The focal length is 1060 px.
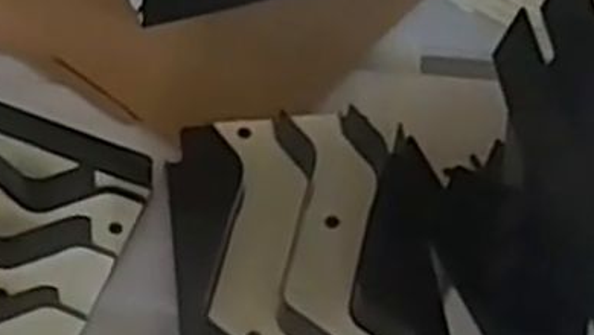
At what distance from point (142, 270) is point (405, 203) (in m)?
0.204

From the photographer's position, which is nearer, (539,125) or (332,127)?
(539,125)

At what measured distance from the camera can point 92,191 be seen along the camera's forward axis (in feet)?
2.607

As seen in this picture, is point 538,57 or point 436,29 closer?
point 538,57

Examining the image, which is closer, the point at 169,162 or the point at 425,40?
the point at 169,162

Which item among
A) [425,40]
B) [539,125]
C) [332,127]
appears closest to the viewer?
[539,125]

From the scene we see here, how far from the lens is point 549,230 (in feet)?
2.371

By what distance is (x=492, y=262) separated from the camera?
2.537ft

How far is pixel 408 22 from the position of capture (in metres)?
0.961

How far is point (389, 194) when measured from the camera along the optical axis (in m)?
0.811

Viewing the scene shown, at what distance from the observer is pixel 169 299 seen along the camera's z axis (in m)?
0.762

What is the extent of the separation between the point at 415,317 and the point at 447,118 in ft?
0.696

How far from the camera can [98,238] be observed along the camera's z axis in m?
0.790

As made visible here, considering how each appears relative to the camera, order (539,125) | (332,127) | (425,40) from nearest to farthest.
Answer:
(539,125)
(332,127)
(425,40)

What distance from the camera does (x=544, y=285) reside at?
72.3cm

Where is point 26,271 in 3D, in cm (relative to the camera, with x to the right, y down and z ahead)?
(-19.6, 7.6, 75.5)

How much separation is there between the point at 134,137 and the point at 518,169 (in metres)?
0.285

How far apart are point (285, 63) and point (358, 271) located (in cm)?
23.5

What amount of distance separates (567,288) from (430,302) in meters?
0.102

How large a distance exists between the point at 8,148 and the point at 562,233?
405mm

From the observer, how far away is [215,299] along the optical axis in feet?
2.508

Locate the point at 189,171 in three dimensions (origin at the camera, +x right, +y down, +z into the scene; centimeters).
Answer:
(-8.2, 0.3, 81.1)

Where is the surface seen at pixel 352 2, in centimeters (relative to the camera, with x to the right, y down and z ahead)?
(5.0, -15.0, 96.8)
